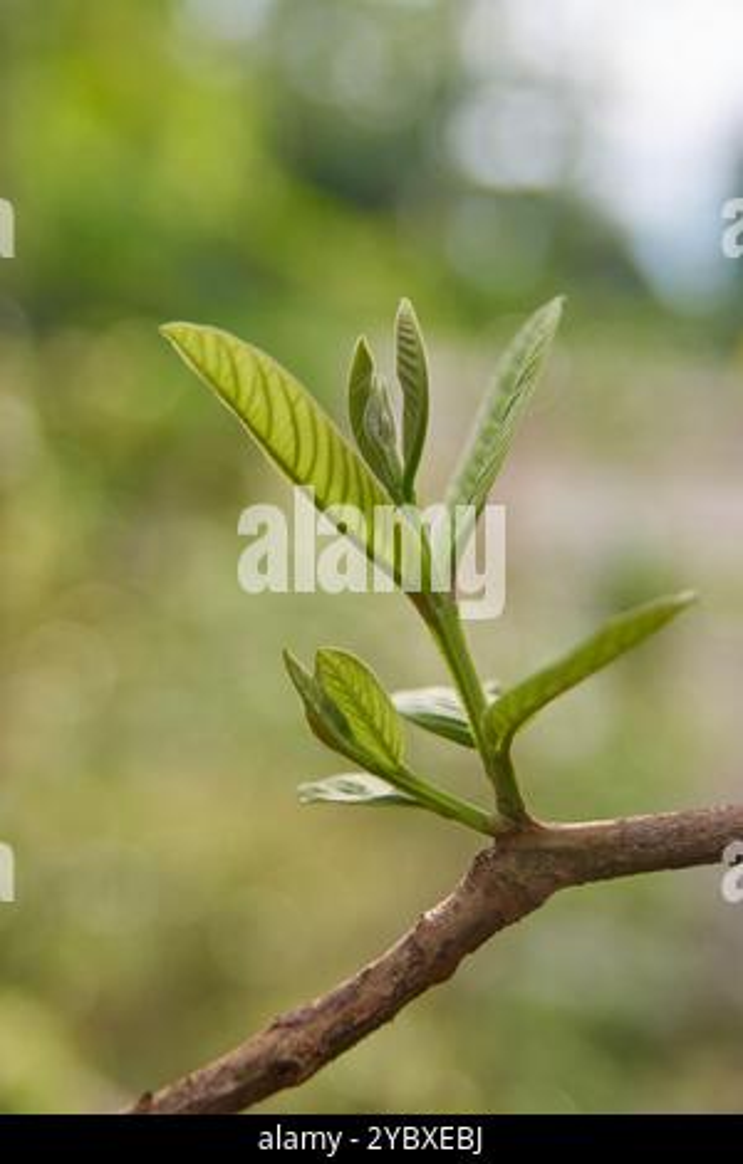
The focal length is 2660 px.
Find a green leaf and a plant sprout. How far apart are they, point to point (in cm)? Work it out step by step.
Green leaf: at (291, 432), depth ~ 39.9 cm
Plant sprout: at (392, 484), depth ~ 40.8 cm
Gap across the image ~ 1.7 cm
Depth gap = 40.8 - 39.9 = 0.9 cm
Distance = sqrt(gap across the image**2 + depth gap**2) = sqrt(1.7**2 + 0.9**2) = 1.9 cm
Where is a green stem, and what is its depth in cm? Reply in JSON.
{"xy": [471, 699], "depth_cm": 40.4}
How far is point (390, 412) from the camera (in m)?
0.410
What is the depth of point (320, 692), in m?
0.407
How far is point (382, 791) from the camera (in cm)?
41.6
